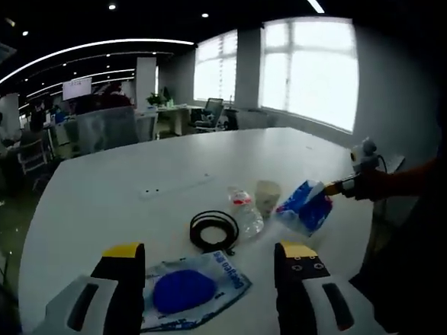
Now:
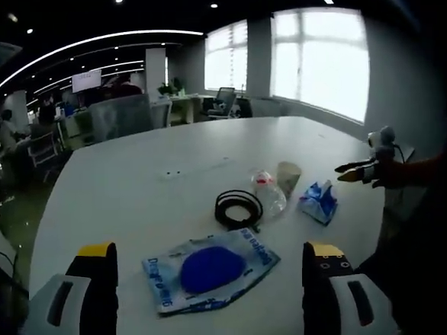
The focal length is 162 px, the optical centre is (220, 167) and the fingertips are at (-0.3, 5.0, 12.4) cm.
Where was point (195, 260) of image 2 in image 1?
[167, 282]
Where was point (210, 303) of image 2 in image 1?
[180, 323]
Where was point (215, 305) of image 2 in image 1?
[185, 326]
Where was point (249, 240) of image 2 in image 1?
[221, 263]
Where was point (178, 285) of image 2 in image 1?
[151, 304]
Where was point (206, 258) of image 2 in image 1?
[178, 280]
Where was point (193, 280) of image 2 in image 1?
[165, 301]
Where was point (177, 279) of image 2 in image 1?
[150, 299]
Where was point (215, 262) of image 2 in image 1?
[186, 284]
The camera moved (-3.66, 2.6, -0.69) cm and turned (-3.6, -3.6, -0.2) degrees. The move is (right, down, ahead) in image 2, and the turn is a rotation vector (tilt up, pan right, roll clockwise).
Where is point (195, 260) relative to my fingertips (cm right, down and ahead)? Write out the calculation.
Match in image 1: (167, 282)
Lens distortion: too large to triangulate
Estimated depth: about 25.4 cm
Right of the camera: about -4.4 cm
Down from the camera: about 16.8 cm
Offset = (right, down, depth) - fingertips = (-4.4, 16.8, 25.4) - (-0.3, 5.0, 12.4) = (-4.1, 11.8, 13.0) cm
Between the fingers? no
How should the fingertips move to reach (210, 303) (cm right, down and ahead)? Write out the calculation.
Match in image 1: (180, 323)
Lens distortion: too large to triangulate
Estimated depth: about 18.4 cm
Right of the camera: about -1.5 cm
Down from the camera: about 21.1 cm
Offset = (right, down, depth) - fingertips = (-1.5, 21.1, 18.4) - (-0.3, 5.0, 12.4) = (-1.2, 16.1, 6.0) cm
Between the fingers? no
